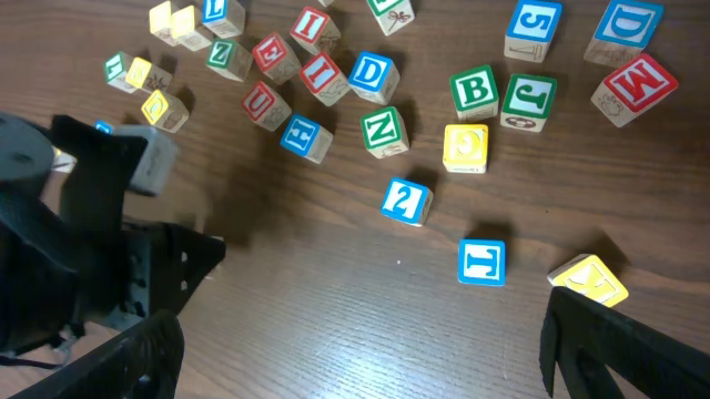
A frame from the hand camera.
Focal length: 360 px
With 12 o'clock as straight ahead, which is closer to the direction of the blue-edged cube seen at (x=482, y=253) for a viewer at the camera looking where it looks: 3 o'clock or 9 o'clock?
3 o'clock
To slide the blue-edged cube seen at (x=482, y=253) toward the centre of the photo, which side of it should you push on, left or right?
right
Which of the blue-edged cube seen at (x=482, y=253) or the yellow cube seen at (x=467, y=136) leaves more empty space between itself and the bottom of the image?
the yellow cube
